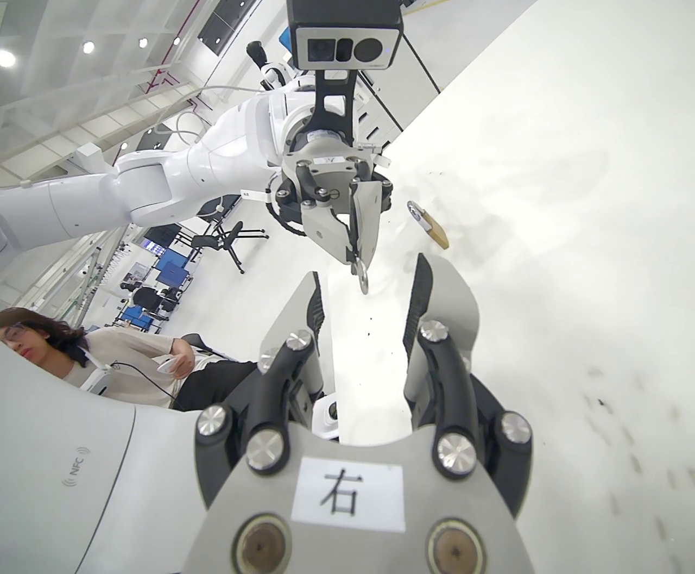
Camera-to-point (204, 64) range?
197.1 in
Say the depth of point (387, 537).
1.8 in
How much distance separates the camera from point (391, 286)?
13.2 in
